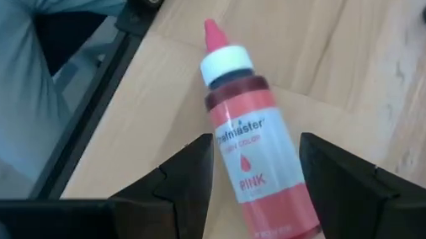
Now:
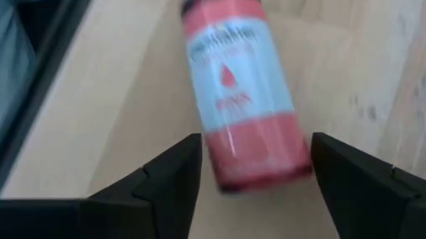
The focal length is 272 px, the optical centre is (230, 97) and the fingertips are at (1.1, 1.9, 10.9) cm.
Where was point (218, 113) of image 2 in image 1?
[242, 191]
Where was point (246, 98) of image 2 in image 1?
[261, 181]
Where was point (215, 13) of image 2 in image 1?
[232, 107]
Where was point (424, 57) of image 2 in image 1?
[405, 140]
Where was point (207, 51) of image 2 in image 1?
[229, 143]
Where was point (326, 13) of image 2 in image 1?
[329, 95]
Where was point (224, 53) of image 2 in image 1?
[242, 145]
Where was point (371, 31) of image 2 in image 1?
[364, 115]
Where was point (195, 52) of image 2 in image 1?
[221, 142]
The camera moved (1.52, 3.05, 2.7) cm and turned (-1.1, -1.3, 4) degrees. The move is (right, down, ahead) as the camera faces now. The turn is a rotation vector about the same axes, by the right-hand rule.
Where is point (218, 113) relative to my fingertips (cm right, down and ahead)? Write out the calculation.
Same point in image 1: (242, 191)
Lens distortion: small
With the camera's turn undone = (242, 191) rotated by (1.1, 1.3, -4) degrees = (254, 184)
Parallax in y = 184 − 113 = 71 px
Pixels from centre = 184 − 97 = 87 px
Depth = (focal length × move down − pixels from centre × move ahead) / parallax = (272 × 3.05 − 87 × 2.7) / 71 = (829.6 − 234.9) / 71 = 594.7 / 71 = 8.4 cm
Right of the camera = (x − centre x) × depth / focal length = (218 − 230) × 8.4 / 272 = -0.4 cm
Down from the camera = (y − centre y) × depth / focal length = (113 − 97) × 8.4 / 272 = 0.5 cm
From the fingertips = (right, down, depth) − fingertips = (-0.4, 0.5, 8.4) − (1.1, 1.9, 10.9) = (-1.5, -1.4, -2.5) cm
If I closed now, would that point be between the fingertips? no
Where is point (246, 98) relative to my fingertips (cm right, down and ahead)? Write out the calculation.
Same point in image 1: (261, 181)
Lens distortion: small
With the camera's turn undone = (261, 181) rotated by (1.1, 1.3, -4) degrees = (273, 173)
Parallax in y = 173 − 98 = 75 px
Pixels from centre = 173 − 97 = 76 px
Depth = (focal length × move down − pixels from centre × move ahead) / parallax = (272 × 3.05 − 76 × 2.7) / 75 = (829.6 − 205.2) / 75 = 624.4 / 75 = 8.3 cm
Right of the camera = (x − centre x) × depth / focal length = (246 − 230) × 8.3 / 272 = 0.5 cm
Down from the camera = (y − centre y) × depth / focal length = (98 − 97) × 8.3 / 272 = 0.0 cm
From the fingertips = (right, down, depth) − fingertips = (0.5, 0.0, 8.3) − (1.1, 1.9, 10.9) = (-0.6, -1.9, -2.6) cm
If I closed now, would that point be between the fingertips? no
